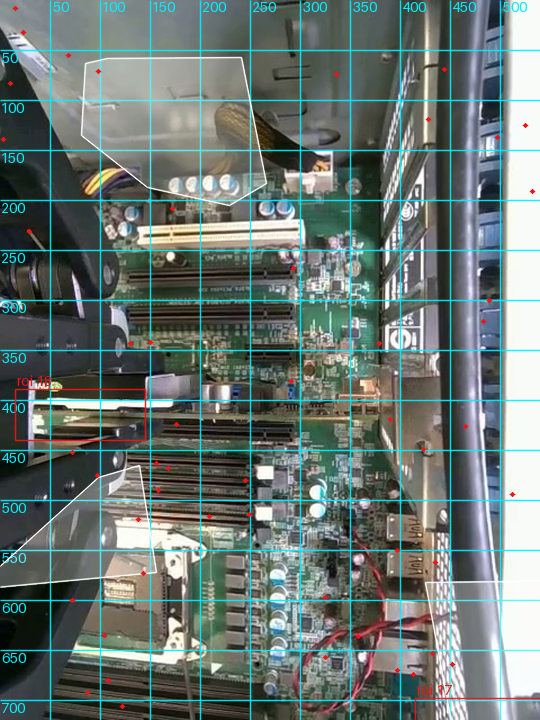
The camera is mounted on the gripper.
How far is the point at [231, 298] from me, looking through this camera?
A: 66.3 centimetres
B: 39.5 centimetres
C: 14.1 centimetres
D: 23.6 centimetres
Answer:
D
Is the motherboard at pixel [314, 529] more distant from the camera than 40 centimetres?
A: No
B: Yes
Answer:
A
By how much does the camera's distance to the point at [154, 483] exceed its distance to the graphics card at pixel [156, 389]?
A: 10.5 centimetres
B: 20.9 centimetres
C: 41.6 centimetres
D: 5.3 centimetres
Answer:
A
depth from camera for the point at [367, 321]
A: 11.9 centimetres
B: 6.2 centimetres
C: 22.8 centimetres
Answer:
C
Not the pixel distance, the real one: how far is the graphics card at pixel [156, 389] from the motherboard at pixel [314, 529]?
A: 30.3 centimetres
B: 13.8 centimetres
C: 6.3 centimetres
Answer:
B
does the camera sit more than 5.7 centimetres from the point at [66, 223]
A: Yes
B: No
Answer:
A
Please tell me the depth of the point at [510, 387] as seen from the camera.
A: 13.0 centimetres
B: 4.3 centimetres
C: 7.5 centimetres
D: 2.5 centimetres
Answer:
C
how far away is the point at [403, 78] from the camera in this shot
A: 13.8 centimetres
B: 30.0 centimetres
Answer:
A
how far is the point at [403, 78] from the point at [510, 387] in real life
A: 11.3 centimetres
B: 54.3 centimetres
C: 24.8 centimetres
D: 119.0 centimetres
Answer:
A
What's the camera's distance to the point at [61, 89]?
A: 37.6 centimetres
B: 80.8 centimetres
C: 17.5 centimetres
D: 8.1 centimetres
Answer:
C
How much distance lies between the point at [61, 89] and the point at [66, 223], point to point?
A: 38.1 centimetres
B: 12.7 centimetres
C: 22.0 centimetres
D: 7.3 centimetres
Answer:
B
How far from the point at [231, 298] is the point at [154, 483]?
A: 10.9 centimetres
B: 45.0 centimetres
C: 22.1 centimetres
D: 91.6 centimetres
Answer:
A
